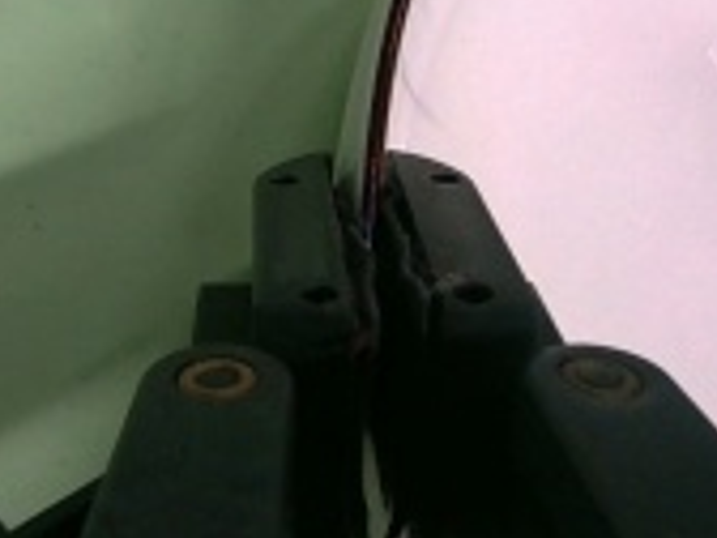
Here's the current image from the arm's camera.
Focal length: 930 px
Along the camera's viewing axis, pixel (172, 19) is 126 mm out.
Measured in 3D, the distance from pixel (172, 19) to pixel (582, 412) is 83 mm.
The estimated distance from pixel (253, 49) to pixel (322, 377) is 70 mm.
